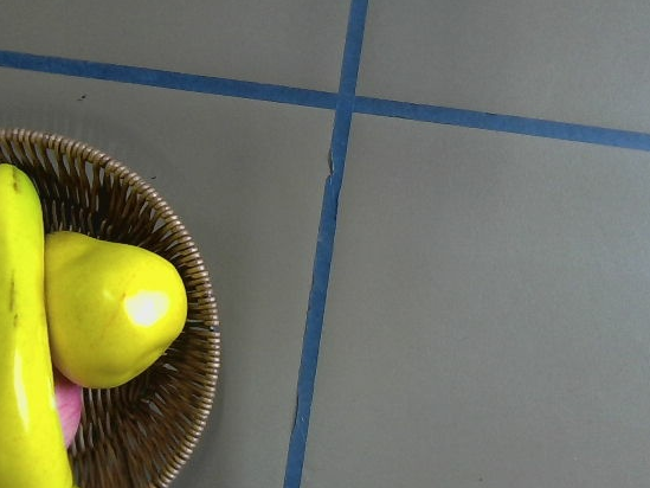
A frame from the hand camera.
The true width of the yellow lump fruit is 6.6 cm.
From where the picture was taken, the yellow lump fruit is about 25.9 cm away.
